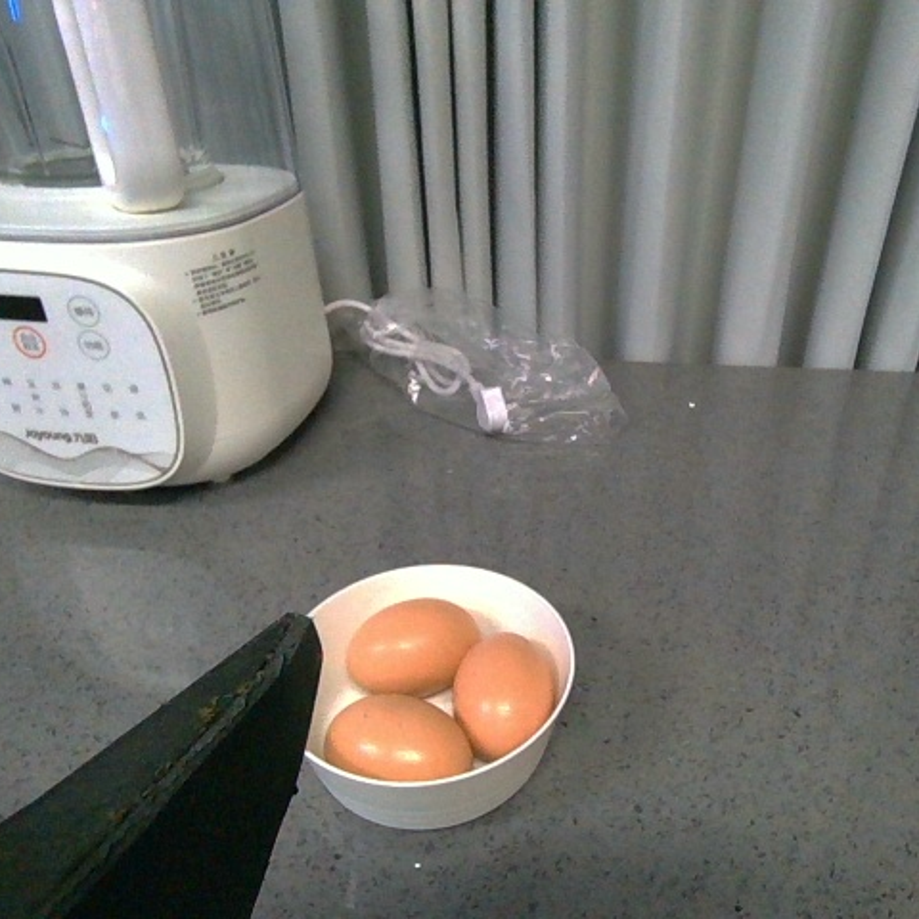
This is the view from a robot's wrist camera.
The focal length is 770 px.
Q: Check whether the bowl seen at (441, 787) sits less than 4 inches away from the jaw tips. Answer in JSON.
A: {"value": false}
